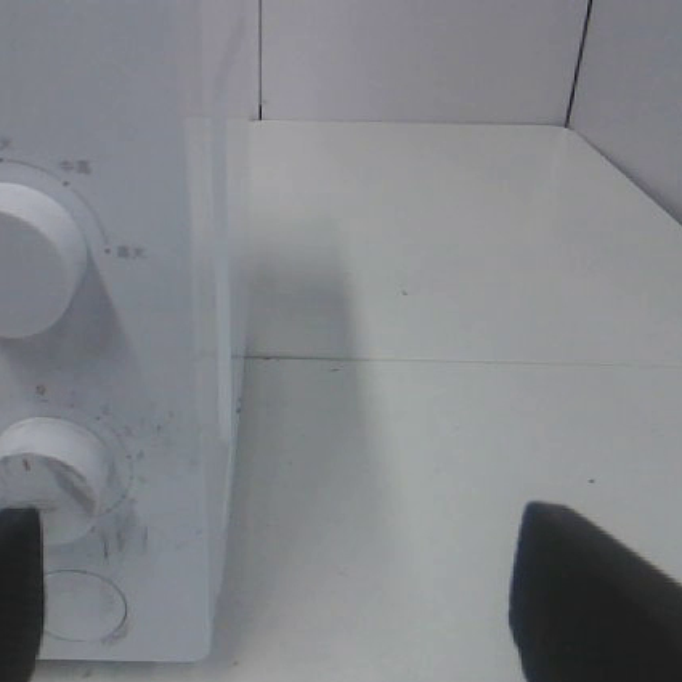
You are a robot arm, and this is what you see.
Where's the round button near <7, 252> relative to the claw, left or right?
left
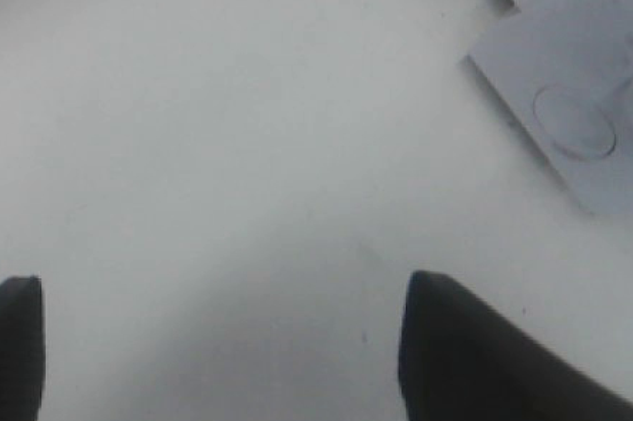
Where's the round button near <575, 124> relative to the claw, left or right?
right
